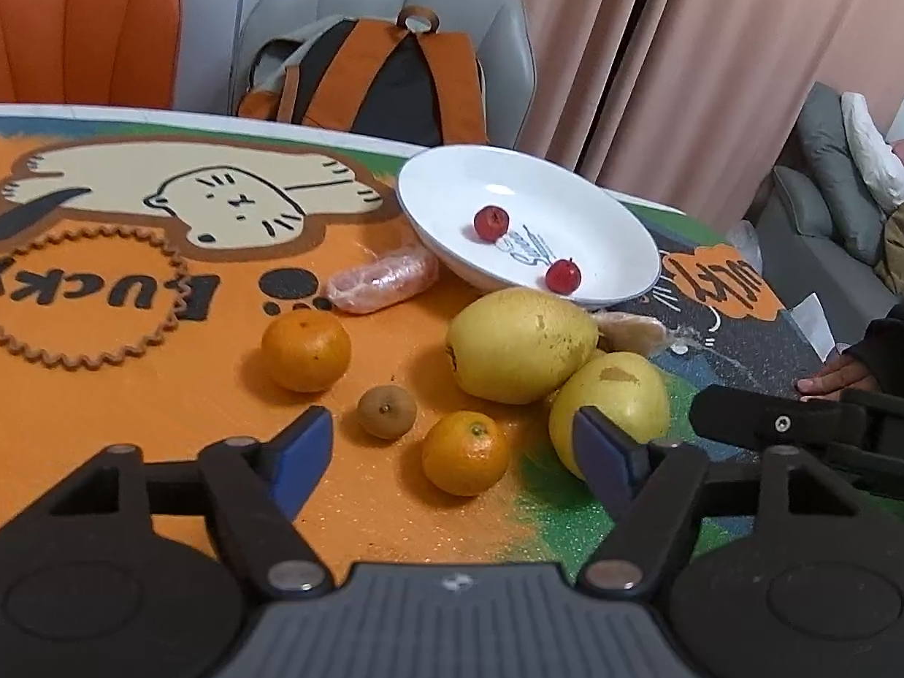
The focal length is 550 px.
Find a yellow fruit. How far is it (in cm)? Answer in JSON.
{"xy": [515, 342], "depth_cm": 26.0}
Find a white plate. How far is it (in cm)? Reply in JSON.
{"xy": [560, 217], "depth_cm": 46.1}
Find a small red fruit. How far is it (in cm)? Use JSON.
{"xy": [491, 223], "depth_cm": 39.8}
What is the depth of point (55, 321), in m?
0.245
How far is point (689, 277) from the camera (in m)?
0.472
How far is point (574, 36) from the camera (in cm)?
146.3
